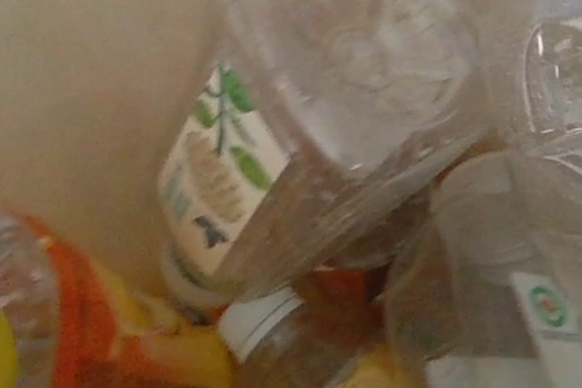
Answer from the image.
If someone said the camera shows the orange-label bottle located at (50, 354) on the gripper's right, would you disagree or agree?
Disagree.
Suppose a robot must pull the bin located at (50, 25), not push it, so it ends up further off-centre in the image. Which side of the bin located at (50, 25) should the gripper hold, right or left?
Left.
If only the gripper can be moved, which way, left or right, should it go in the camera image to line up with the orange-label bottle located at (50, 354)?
Left.
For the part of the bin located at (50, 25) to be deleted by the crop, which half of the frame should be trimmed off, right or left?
Left.
